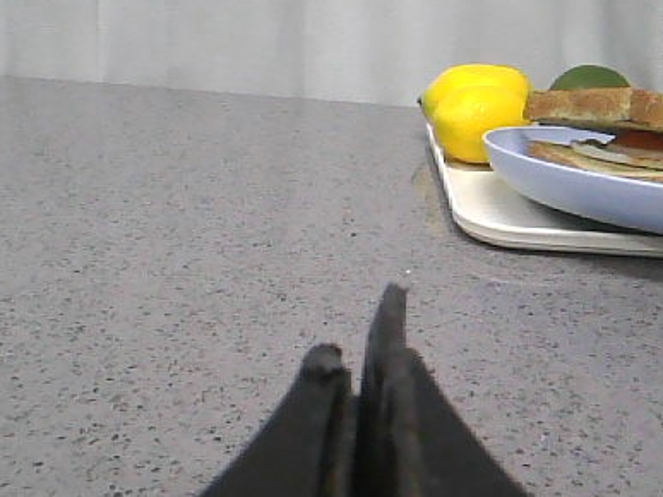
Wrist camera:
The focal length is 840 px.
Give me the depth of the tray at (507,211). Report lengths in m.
0.508

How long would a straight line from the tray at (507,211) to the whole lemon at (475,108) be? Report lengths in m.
0.098

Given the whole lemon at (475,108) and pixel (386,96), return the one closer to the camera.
whole lemon at (475,108)

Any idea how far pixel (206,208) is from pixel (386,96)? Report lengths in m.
0.347

